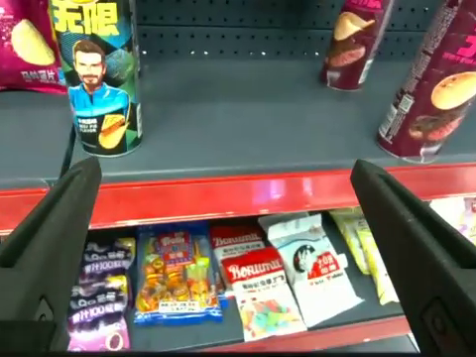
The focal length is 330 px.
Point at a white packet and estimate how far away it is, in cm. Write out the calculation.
Location: (326, 297)
Endpoints: (292, 218), (336, 314)
Apparent size = sqrt((336 - 292)^2 + (314 - 218)^2) = 106 px
Actual size ≈ 21.2 cm
Distance = focal length * actual size / apparent size = 330 * 21.2 / 106 = 66.0 cm
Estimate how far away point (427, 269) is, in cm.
8.5
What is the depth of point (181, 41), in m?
0.523
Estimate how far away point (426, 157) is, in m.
0.348
